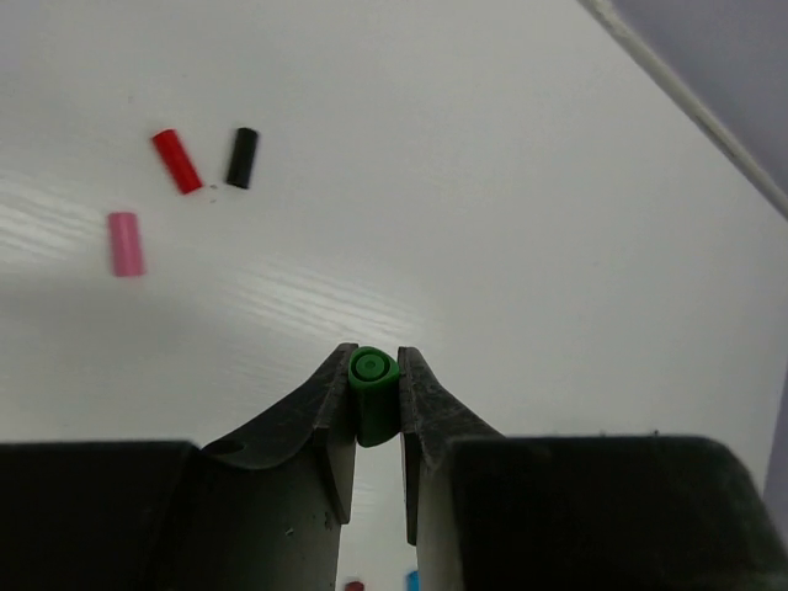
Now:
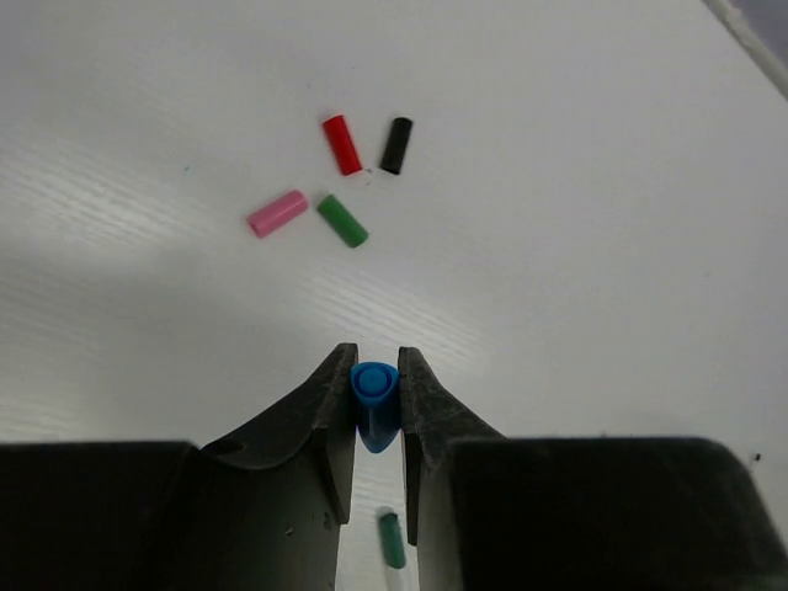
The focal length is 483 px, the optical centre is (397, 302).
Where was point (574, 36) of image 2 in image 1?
[437, 31]
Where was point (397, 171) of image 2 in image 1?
[245, 186]
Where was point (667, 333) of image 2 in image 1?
[560, 324]
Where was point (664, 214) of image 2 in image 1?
[547, 207]
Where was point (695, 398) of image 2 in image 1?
[592, 384]
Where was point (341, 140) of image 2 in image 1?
[174, 157]
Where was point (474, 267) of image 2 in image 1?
[344, 279]
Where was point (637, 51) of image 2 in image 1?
[506, 44]
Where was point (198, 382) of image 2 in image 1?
[25, 434]
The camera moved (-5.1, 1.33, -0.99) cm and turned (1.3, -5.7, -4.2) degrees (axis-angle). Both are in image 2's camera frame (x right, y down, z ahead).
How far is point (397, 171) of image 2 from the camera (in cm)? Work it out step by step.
Match in image 1: (245, 186)
Lens distortion: small
Without the rotation = (245, 186) rotated by (-1.3, 5.7, 4.2) degrees = (305, 191)
Disparity in x = 305 - 397 = -92 px
Pixels from centre = 305 - 397 = -92 px
Depth = (focal length * move right - pixels from centre * move ahead) / disparity = (483 * (-5.1) - (-92) * (-0.99)) / (-92) = (-2463.3 - 91.08) / (-92) = -2554.38 / (-92) = 27.8 cm
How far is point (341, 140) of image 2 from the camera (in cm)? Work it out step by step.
Match in image 1: (174, 157)
Lens distortion: small
Without the rotation = (174, 157) rotated by (-1.3, 5.7, 4.2) degrees = (241, 161)
Disparity in x = 241 - 341 = -100 px
Pixels from centre = 241 - 397 = -156 px
Depth = (focal length * move right - pixels from centre * move ahead) / disparity = (483 * (-5.1) - (-156) * (-0.99)) / (-100) = (-2463.3 - 154.44) / (-100) = -2617.74 / (-100) = 26.2 cm
